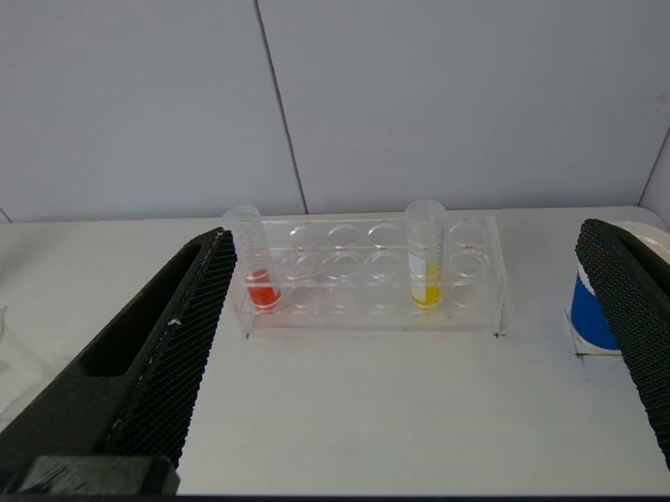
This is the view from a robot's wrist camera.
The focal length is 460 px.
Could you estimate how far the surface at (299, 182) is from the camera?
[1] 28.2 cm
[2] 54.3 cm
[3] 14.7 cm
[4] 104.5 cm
[2]
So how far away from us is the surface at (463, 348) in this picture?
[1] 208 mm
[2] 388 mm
[2]
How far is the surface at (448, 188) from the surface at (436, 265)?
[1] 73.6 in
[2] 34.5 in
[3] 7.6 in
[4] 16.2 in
[3]
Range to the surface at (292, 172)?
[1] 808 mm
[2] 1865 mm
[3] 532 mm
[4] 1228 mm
[3]
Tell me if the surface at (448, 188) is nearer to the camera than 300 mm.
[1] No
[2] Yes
[1]
